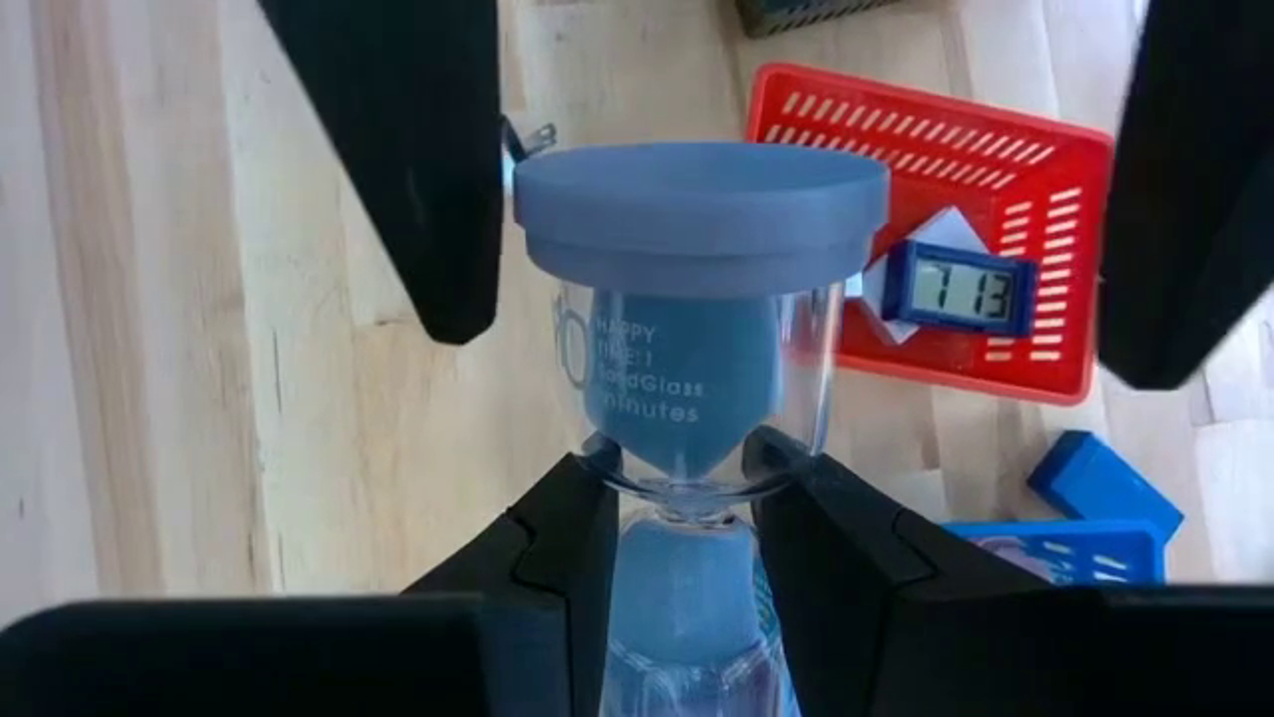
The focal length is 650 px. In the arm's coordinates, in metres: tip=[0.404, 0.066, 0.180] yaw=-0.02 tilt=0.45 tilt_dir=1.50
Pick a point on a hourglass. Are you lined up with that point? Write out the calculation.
Hourglass: pixel (697, 379)
Spot straight below the gripper: (695, 463)
Error right in the image: about -0.005 m
Error up in the image: about 0.012 m
Image right, in the arm's axes = (cos(yaw), sin(yaw)) = (cos(-0.02), sin(-0.02)) = (1.000, -0.020)
Image up, in the arm's axes = (-sin(yaw), cos(yaw)) = (0.020, 1.000)
Move = error right * image right + error up * image up = -0.005 * (1.000, -0.020) + 0.012 * (0.020, 1.000) = (-0.005, 0.012) m
Goal = tip + move = (0.404, 0.066) + (-0.005, 0.012) = (0.399, 0.078) m
Distance to move = sqrt((-0.005)^2 + 0.012^2) = 0.013 m
Lined up (within 0.02 m)? 0.013 < 0.02, so yes
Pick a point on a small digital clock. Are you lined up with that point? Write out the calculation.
Small digital clock: pixel (956, 283)
Spot straight below the gripper: (695, 463)
Error right in the image: about 0.133 m
Error up in the image: about 0.064 m
Image right, in the arm's axes = (cos(yaw), sin(yaw)) = (cos(-0.02), sin(-0.02)) = (1.000, -0.020)
Image up, in the arm's axes = (-sin(yaw), cos(yaw)) = (0.020, 1.000)
Move = error right * image right + error up * image up = 0.133 * (1.000, -0.020) + 0.064 * (0.020, 1.000) = (0.134, 0.061) m
Goal = tip + move = (0.404, 0.066) + (0.134, 0.061) = (0.538, 0.127) m
Distance to move = sqrt(0.134^2 + 0.061^2) = 0.147 m
Lined up (within 0.02 m)? 0.147 >= 0.02, so no
